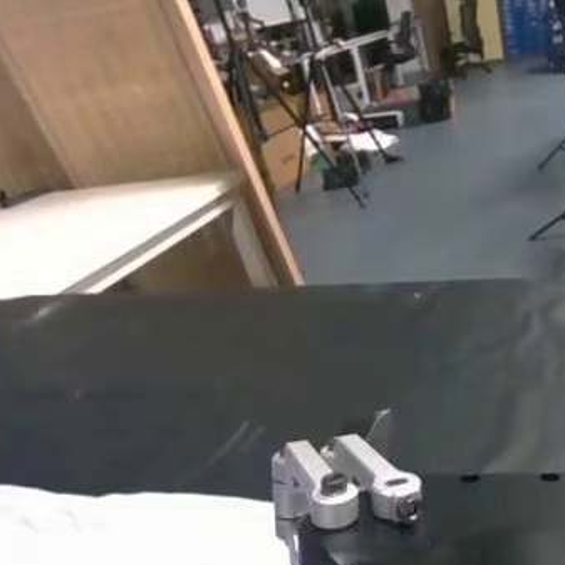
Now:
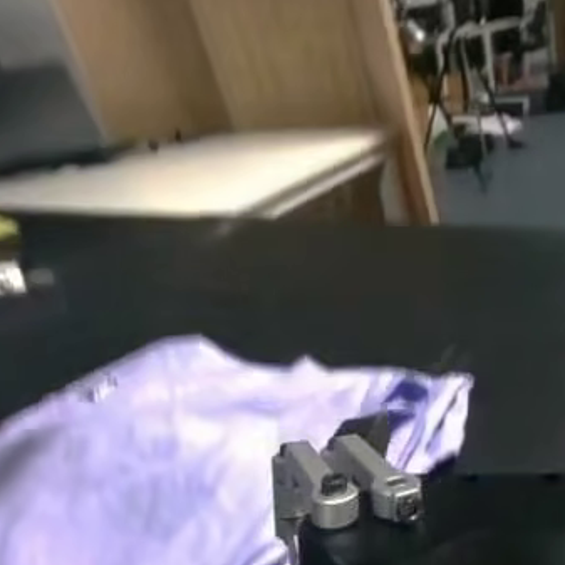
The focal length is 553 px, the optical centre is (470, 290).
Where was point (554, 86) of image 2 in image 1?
[424, 97]
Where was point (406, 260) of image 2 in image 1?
[219, 333]
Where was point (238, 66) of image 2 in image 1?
[67, 117]
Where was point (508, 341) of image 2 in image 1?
[295, 411]
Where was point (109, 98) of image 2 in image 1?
out of view
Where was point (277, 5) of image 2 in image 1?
[101, 53]
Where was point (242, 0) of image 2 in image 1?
[59, 49]
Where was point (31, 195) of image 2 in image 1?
out of view
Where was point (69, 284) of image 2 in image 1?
out of view
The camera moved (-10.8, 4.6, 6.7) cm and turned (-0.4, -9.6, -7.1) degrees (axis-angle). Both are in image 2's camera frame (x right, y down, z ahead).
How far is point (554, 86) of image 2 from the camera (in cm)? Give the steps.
Same point in image 1: (424, 97)
Lens distortion: small
Without the rotation = (424, 97) rotated by (0.4, 9.6, 7.1) degrees = (541, 93)
Shift in x = 541 − 554 = -13 px
Pixels from centre = 541 − 470 = 71 px
Depth = (focal length × move right − pixels from centre × move ahead) / shift = (553 × (-10.8) − 71 × 6.7) / (-13) = (-5972.4 − 475.7) / (-13) = -6448.1 / (-13) = 496.0 cm
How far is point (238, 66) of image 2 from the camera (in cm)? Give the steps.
Same point in image 1: (67, 117)
Lens distortion: too large to triangulate
Estimated depth ≈ 162.3 cm
